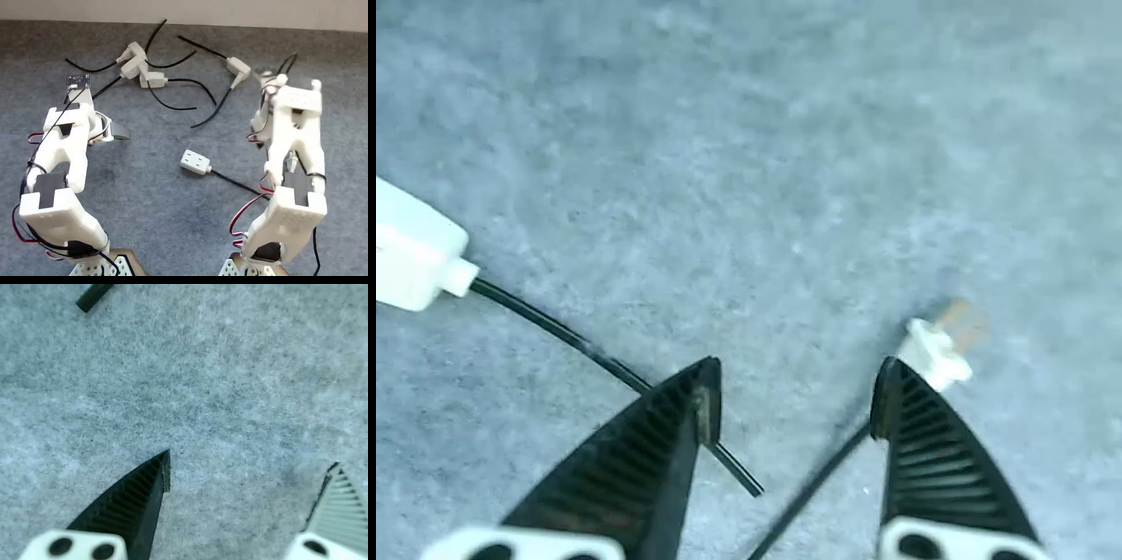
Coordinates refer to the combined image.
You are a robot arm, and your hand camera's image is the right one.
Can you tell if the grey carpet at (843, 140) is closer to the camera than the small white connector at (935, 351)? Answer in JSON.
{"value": true}
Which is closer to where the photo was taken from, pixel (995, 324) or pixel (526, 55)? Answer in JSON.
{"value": "pixel (526, 55)"}
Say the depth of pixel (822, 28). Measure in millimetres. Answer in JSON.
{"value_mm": 134}
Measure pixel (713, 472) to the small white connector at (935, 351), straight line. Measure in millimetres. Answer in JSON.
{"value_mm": 102}
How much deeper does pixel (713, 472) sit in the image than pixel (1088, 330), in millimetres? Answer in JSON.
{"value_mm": 38}
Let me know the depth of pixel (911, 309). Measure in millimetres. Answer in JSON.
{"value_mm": 175}
